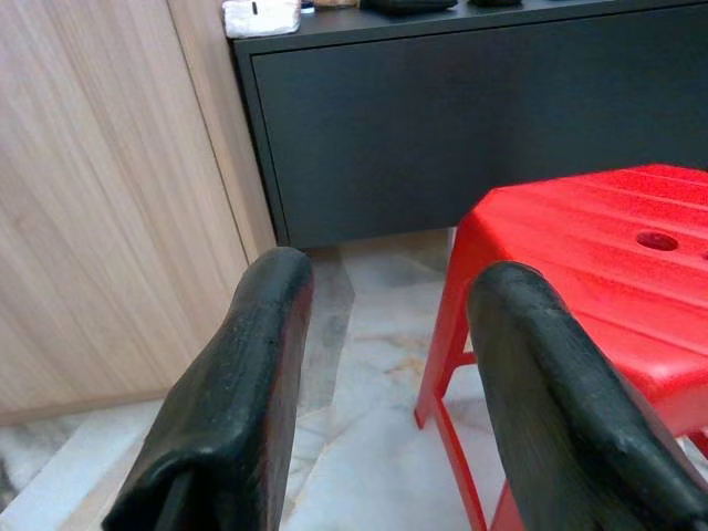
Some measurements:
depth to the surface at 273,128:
681 mm
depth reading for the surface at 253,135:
689 mm
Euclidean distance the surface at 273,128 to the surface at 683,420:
600 mm
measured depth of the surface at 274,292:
81 mm
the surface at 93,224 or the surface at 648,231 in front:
the surface at 648,231
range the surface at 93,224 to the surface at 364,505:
551 mm
